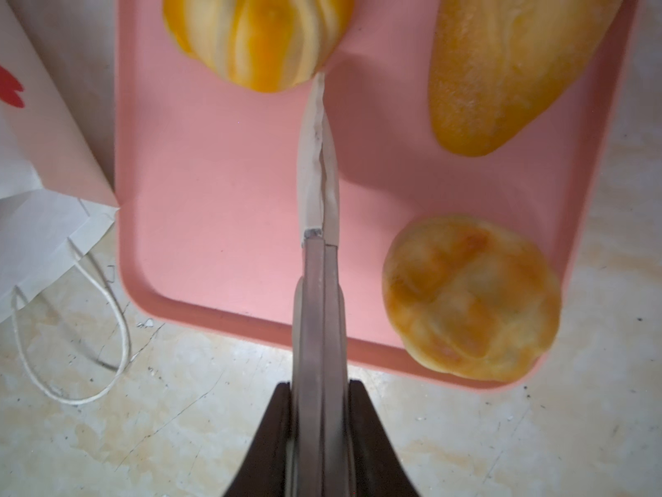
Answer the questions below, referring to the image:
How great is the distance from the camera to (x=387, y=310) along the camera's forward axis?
0.484 ft

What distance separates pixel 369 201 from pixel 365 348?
0.282 ft

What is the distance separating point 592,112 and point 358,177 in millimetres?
116

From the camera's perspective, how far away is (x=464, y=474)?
0.19 m

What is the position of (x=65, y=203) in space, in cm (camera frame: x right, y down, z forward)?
(-19.9, -3.2, 19.6)

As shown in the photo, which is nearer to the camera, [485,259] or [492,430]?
[485,259]

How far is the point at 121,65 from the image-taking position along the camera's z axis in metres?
0.17

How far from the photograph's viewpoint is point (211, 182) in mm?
176

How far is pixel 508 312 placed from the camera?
0.12m

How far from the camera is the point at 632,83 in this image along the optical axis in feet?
0.48

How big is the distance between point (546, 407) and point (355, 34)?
9.04 inches

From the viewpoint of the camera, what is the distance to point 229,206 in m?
0.18

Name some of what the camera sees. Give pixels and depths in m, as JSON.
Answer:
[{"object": "pink tray", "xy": [212, 193], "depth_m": 0.177}, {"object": "striped yellow roll", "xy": [255, 39], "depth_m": 0.121}, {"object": "round bun", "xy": [470, 297], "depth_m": 0.123}, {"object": "long loaf", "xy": [504, 63], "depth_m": 0.114}]

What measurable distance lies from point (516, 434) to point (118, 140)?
305mm

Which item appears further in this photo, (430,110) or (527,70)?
(430,110)

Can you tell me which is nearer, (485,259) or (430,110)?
(485,259)

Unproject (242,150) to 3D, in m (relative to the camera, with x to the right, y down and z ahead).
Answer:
(-0.056, -0.057, 0.171)

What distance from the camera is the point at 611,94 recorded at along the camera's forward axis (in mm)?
138
